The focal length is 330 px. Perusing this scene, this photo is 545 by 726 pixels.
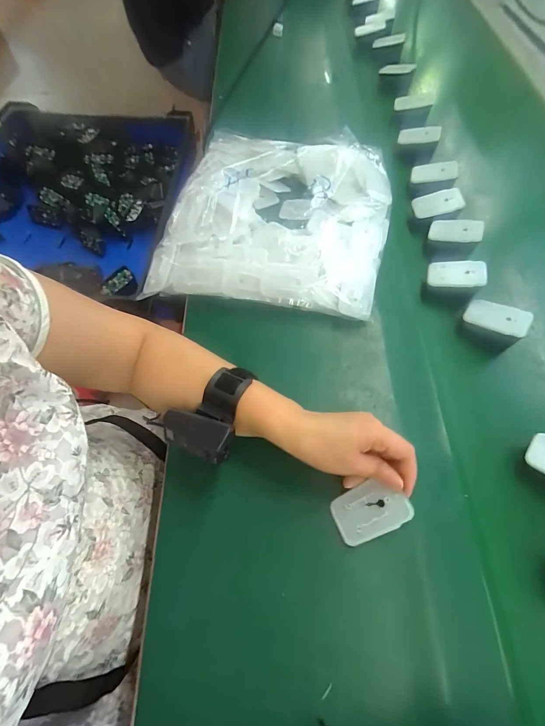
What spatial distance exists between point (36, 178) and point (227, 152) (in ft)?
1.599

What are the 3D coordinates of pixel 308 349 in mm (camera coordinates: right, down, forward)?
(44, -16, 405)

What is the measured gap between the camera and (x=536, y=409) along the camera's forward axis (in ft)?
1.221

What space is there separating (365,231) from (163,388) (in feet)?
1.088

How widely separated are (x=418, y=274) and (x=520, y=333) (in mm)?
148

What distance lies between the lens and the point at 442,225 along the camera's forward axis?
0.464m

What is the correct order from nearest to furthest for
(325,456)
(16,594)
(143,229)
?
(16,594) < (325,456) < (143,229)

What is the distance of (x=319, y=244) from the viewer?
440 mm

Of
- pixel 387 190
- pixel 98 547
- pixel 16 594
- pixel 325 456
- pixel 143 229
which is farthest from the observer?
pixel 143 229

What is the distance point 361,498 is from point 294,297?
0.236 m

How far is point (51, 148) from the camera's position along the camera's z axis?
2.376ft

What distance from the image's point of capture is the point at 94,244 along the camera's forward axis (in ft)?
2.208

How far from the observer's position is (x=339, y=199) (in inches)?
18.67

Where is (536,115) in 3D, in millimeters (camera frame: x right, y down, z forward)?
(602, -563, 736)

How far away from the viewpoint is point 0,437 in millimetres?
213

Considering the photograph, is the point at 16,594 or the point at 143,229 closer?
the point at 16,594

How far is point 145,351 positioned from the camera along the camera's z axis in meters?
0.333

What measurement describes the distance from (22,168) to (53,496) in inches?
31.06

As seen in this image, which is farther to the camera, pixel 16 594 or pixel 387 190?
pixel 387 190

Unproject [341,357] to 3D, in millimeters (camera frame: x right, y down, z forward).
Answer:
(83, -6, 394)

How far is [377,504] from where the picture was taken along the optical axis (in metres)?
0.304

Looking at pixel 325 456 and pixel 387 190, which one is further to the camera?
pixel 387 190

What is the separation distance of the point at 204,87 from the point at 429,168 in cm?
82.2
